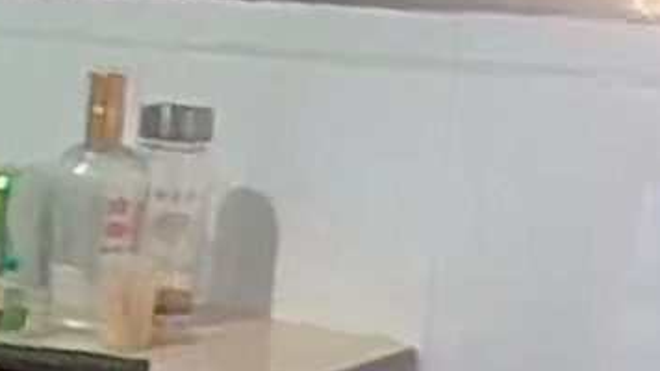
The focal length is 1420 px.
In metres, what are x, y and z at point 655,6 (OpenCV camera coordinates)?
(0.255, -0.140, 1.128)

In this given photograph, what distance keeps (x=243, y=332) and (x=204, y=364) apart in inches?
3.14

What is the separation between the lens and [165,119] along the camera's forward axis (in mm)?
1150

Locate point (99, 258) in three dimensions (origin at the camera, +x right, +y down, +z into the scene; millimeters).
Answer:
(-187, 59, 1142)

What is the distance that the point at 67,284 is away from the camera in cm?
114.7

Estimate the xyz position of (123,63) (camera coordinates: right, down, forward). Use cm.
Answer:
(-20.8, -12.2, 141.5)

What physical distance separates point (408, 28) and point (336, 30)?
0.070 meters

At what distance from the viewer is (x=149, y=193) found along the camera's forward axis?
1168 millimetres

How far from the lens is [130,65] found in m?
1.389

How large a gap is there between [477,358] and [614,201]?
24.2cm

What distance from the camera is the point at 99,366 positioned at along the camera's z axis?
0.982 meters

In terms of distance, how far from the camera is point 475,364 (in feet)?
3.875

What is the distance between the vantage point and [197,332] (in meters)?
1.194

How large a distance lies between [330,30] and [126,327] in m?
0.301

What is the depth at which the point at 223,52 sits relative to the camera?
4.277 feet

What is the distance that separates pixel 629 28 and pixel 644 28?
0.011 m

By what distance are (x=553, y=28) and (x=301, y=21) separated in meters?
0.225

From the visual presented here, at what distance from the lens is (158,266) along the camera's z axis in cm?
117.6
